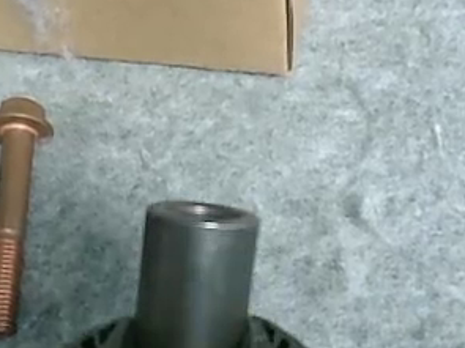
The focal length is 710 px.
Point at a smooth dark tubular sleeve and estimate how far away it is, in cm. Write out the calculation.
Pixel: (197, 282)
Opposite edges: (136, 313), (245, 325)
Span in the image = √((245 − 136)² + (325 − 313)²) = 110 px
Physical span ≈ 1.9 cm
Depth = focal length × physical span / span in the image = 710 × 1.9 / 110 = 12.3 cm
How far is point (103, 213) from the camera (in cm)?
21.7
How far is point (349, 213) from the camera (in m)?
0.21
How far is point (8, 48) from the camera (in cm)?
25.2
